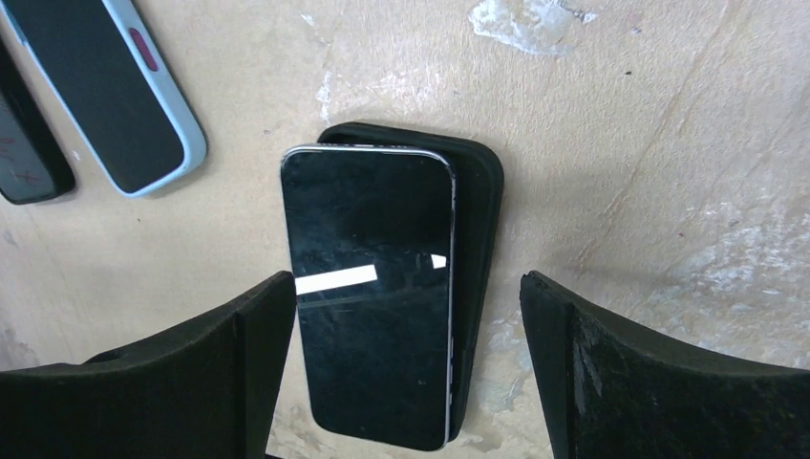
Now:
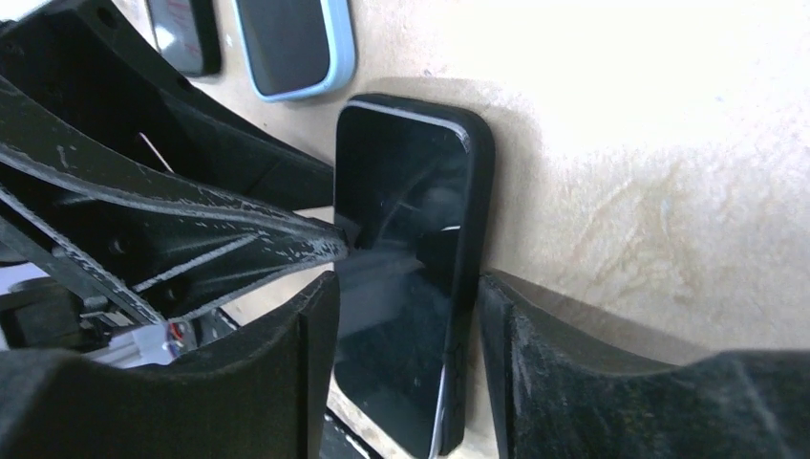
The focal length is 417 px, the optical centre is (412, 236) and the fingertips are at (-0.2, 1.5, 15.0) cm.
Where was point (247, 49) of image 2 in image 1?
[99, 156]
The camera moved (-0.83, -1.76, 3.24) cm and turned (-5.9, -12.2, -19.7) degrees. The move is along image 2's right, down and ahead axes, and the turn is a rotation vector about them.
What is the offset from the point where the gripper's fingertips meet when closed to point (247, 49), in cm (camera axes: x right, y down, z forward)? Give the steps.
Same point in image 1: (99, 156)
Lens distortion: small, but the shift is too small to rely on once the turn is undone
Depth ≈ 20.5 cm
Right of the camera = (x − centre x) × depth ÷ focal length = (247 − 412) × 20.5 ÷ 417 = -8.1 cm
Down from the camera = (y − centre y) × depth ÷ focal length = (49 − 236) × 20.5 ÷ 417 = -9.2 cm
From the fingertips = (right, down, depth) − fingertips = (-8.1, -9.2, 20.5) − (-0.2, 1.5, 15.0) = (-7.9, -10.7, 5.5) cm
Between the fingers? no
